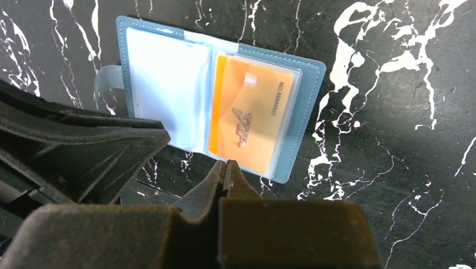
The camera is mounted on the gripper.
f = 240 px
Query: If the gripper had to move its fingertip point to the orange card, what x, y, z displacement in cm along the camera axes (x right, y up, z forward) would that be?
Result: (1.8, 5.3, 2.0)
